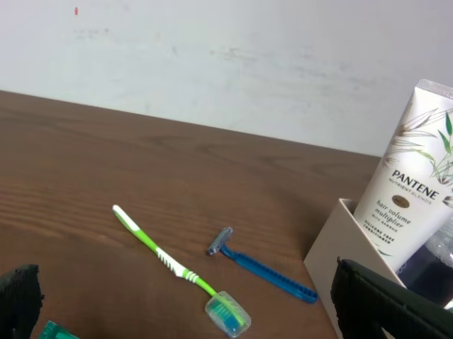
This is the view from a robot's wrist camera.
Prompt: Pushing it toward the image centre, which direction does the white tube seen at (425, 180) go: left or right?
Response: Left.

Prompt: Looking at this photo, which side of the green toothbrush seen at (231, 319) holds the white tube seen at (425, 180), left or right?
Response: Right.

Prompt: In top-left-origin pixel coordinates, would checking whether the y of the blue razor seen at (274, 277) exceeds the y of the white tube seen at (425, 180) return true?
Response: Yes.

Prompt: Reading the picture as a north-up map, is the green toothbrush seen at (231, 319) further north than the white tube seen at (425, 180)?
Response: No.

